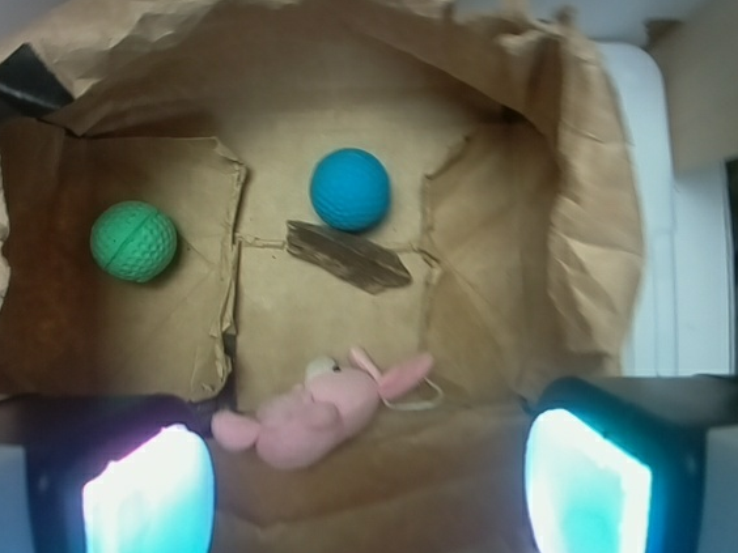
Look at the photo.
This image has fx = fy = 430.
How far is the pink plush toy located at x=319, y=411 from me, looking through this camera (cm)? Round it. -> 20 cm
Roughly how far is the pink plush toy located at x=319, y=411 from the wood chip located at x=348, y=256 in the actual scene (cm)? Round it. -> 8 cm
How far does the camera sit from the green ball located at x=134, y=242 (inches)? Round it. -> 8 in
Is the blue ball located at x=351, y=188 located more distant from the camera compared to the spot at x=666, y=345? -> no
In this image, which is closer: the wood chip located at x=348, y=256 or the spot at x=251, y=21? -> the spot at x=251, y=21
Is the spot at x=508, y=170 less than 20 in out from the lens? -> yes
